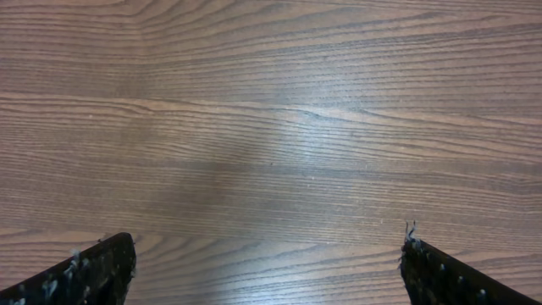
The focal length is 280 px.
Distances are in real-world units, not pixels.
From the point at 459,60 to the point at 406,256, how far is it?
1.062 ft

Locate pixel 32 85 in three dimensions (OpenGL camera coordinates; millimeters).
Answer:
(-283, 79, -322)

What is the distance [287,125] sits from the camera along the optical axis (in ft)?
1.06

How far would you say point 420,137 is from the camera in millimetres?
326

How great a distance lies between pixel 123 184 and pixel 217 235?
12.8 centimetres

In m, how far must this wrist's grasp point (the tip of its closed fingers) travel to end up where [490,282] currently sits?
0.06

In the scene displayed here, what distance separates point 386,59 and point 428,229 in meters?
0.21

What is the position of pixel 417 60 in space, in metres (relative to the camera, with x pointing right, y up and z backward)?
(0.172, 0.109, -0.323)

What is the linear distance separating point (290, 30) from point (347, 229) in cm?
24.5

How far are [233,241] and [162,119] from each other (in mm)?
167

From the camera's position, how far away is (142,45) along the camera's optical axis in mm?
321

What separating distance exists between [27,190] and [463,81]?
1.759ft

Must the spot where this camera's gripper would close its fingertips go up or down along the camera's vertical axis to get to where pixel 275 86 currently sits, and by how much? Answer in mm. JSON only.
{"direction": "up", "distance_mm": 111}

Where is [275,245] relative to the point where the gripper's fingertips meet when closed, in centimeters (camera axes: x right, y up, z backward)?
(0.6, -7.6, -23.4)

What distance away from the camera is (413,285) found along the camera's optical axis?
0.09m

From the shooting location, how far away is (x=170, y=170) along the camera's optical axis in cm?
32.6

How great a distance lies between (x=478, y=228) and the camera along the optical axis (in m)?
0.33

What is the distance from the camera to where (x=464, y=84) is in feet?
1.06

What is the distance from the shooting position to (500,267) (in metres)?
0.33

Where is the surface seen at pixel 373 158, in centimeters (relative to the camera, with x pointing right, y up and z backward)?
(12.1, -0.7, -32.6)

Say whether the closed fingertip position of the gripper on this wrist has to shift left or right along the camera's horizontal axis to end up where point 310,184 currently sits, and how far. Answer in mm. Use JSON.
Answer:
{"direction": "right", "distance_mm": 47}

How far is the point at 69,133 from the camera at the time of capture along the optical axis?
32.4 cm
